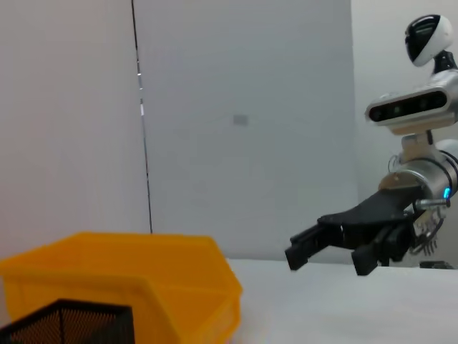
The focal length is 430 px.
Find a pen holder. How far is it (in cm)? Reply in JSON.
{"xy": [72, 323], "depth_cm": 35.4}
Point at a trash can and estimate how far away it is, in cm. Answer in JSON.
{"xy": [142, 280], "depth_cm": 36.7}
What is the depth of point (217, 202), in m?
0.826
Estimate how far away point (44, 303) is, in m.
0.419
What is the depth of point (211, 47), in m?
0.796
